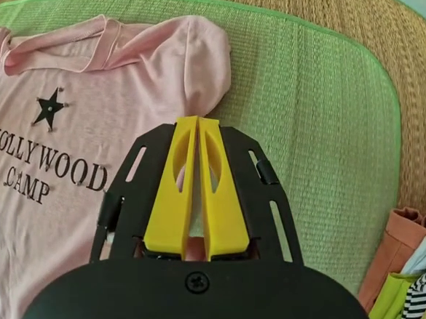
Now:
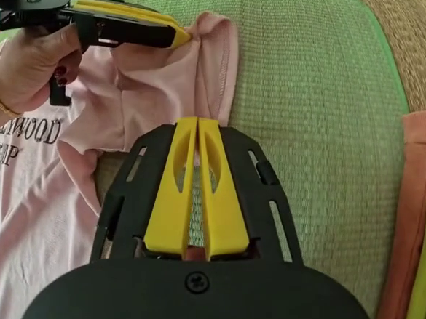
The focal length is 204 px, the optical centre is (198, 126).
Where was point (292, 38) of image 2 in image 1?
[334, 125]
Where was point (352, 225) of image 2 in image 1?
[338, 276]
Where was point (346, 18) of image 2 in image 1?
[377, 105]
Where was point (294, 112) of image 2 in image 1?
[322, 199]
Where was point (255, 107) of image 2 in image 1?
[297, 193]
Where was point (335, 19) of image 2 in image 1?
[369, 105]
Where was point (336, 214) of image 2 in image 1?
[331, 270]
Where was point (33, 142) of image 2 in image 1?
[69, 186]
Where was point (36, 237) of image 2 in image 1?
hidden
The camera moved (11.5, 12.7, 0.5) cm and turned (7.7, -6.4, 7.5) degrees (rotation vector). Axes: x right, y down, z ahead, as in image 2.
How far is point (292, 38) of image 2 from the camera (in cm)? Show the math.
Match in image 1: (334, 125)
Lens distortion: too large to triangulate
Estimated depth ≈ 25.2 cm
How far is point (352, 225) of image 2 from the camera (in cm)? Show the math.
Match in image 1: (338, 276)
Lens distortion: too large to triangulate
Estimated depth ≈ 15.6 cm
